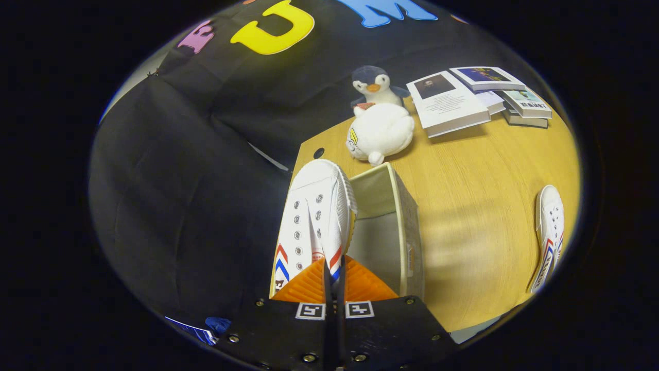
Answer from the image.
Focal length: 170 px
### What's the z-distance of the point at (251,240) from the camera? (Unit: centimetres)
Roughly 76.7 cm.

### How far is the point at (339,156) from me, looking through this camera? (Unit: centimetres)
That's 56.8 cm.

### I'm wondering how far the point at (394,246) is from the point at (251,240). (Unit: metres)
The distance is about 0.735 m.

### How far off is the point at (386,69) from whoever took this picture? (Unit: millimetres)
465 mm or so.

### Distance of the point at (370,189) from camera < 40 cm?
Yes.

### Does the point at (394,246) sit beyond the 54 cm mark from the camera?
No.

